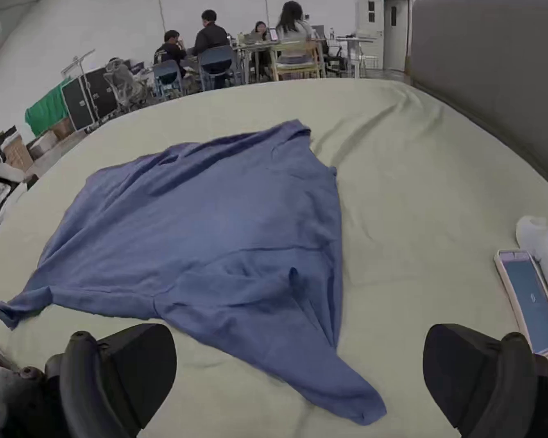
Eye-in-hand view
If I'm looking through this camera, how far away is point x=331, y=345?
The camera is 7.5 in from point x=331, y=345.
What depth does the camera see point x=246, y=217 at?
Close to 13.2 in.
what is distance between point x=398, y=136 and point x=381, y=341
It comes to 19.0 in.
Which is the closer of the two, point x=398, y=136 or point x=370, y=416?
Point x=370, y=416 is the nearer one.
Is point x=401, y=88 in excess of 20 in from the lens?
Yes.
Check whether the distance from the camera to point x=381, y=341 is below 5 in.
No.
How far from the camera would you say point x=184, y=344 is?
Roughly 8.4 in from the viewpoint.
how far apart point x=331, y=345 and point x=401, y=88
My estimate is 46.6 in.
